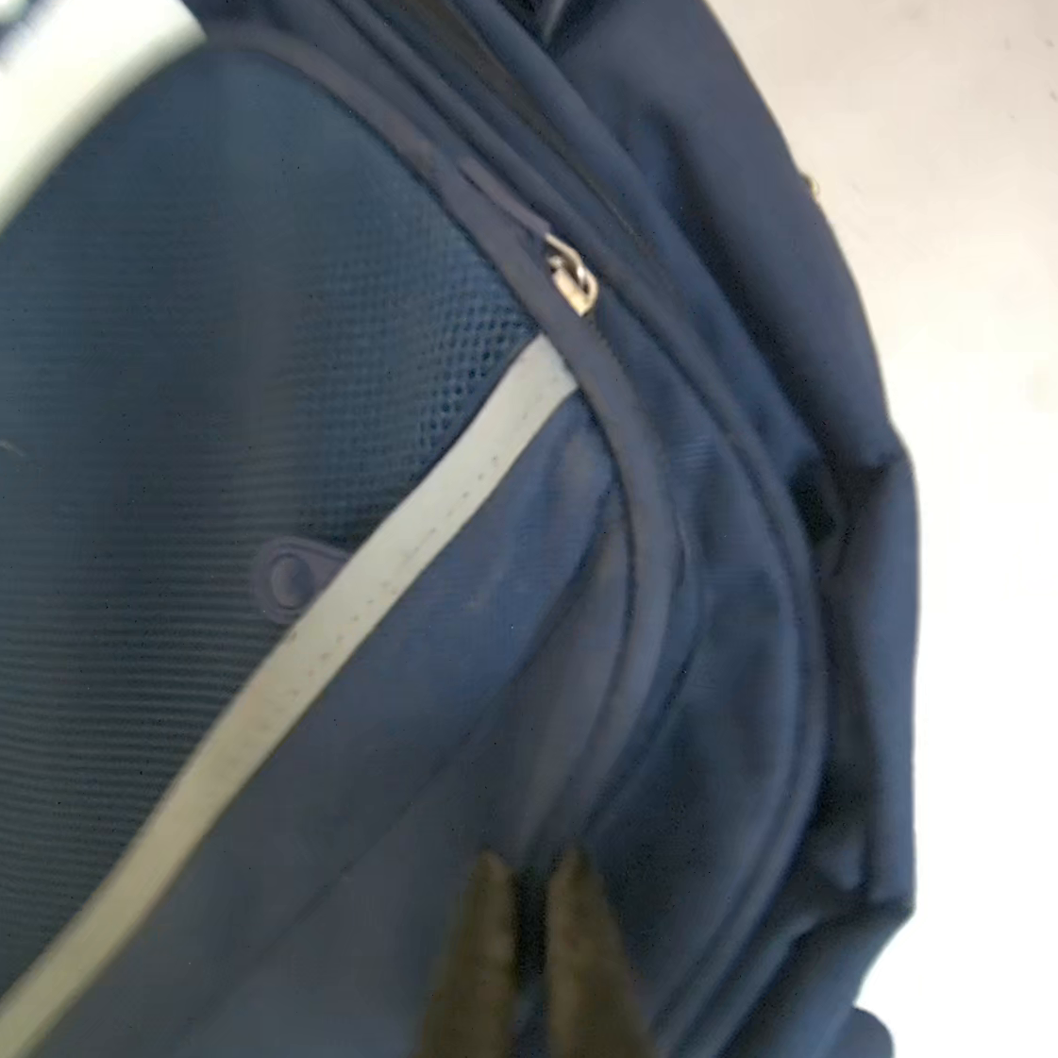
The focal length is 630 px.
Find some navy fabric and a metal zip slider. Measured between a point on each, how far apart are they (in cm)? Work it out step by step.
Navy fabric: at (121, 597), depth ≈ 12.5 cm
Metal zip slider: at (571, 274), depth ≈ 10.9 cm
Offset in the image plane ≈ 10.4 cm
Depth offset = 12.5 - 10.9 = 1.6 cm
Total distance = √(offset in the image plane² + depth offset²) = √(10.4² + 1.6²) = 10.5 cm
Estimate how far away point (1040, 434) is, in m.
0.157
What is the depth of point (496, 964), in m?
0.072
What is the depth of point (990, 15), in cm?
15.9
